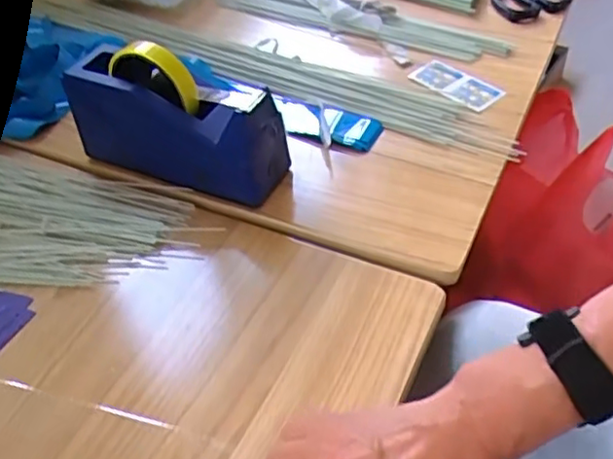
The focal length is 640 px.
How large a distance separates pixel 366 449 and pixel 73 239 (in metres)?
0.348

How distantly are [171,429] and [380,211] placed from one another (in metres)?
0.258

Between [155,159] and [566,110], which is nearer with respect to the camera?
[155,159]

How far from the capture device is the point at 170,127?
1.809ft

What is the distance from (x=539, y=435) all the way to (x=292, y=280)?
0.830ft

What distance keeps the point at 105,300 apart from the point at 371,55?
422 millimetres

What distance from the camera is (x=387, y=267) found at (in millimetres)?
529

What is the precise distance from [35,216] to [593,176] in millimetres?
648

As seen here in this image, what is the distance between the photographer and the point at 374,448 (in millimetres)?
331

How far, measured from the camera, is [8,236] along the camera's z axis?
56.9cm

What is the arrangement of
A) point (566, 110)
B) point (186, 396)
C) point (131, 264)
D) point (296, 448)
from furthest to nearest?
point (566, 110) > point (131, 264) > point (186, 396) > point (296, 448)

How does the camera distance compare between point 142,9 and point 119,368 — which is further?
point 142,9

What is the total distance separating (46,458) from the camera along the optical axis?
1.375 ft

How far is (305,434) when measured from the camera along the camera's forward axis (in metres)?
0.376

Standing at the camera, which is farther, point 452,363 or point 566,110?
point 566,110

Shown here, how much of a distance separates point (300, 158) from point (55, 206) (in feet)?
0.769

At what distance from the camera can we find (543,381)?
1.033 feet

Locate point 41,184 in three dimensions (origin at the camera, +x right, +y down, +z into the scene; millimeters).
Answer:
(-257, -44, 619)

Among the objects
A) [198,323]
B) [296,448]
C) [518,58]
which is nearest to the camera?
[296,448]

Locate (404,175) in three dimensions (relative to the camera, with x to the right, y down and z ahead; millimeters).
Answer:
(91, -51, 596)

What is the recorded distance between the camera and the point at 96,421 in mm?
430

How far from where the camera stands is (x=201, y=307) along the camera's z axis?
0.508 meters

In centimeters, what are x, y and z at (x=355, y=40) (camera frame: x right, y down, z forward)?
(5.9, -22.9, 76.9)
